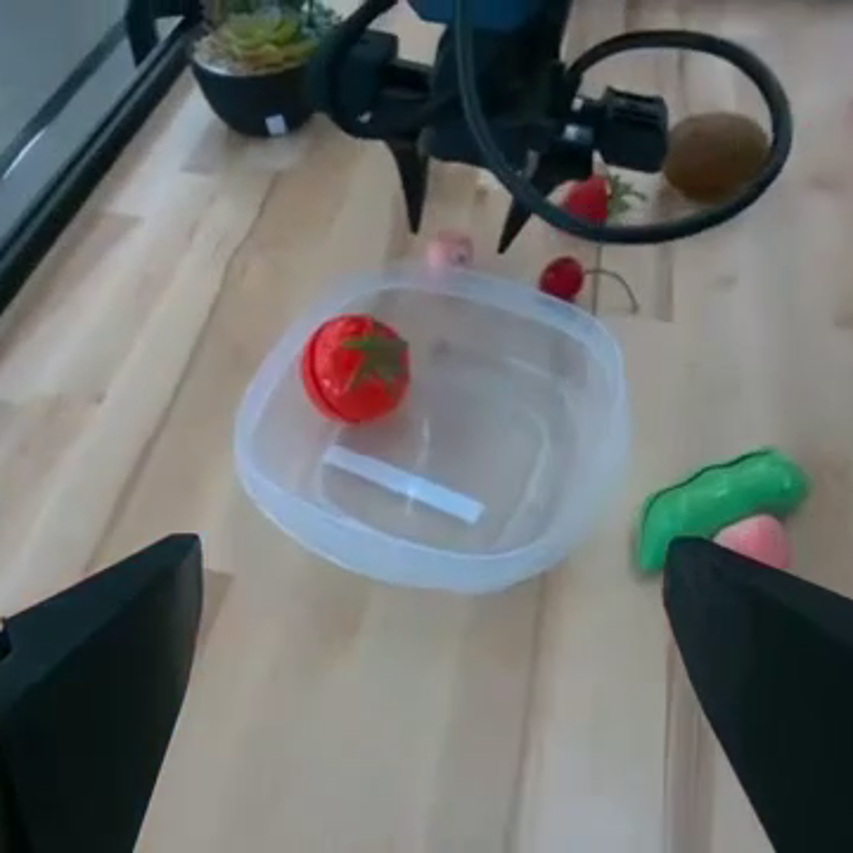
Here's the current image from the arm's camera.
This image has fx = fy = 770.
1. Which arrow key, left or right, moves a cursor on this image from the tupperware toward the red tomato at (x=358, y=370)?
Left.
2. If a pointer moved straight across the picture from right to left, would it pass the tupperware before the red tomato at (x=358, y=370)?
Yes.
